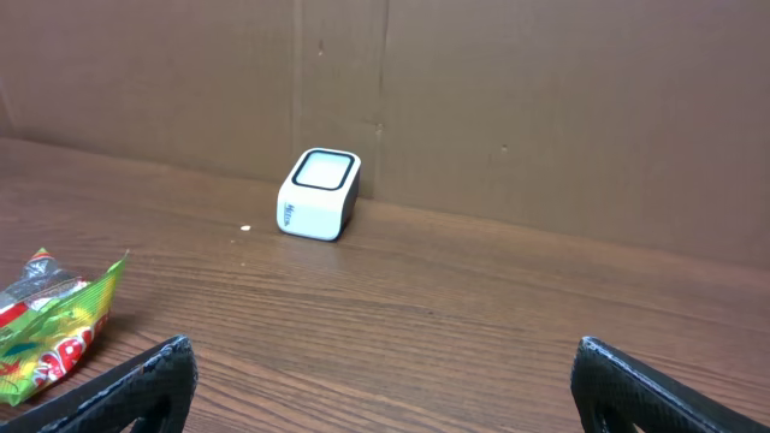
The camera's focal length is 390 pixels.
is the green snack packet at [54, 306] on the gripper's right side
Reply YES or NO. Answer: NO
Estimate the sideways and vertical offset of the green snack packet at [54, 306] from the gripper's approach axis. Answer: left by 24.5 cm and down by 11.0 cm
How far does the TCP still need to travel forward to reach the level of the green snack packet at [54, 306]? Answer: 16.0 cm
